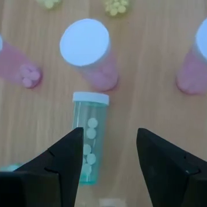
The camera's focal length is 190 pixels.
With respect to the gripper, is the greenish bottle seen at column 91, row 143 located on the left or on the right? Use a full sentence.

To bring the tool in line with the greenish bottle seen at column 91, row 143, nudge it left.

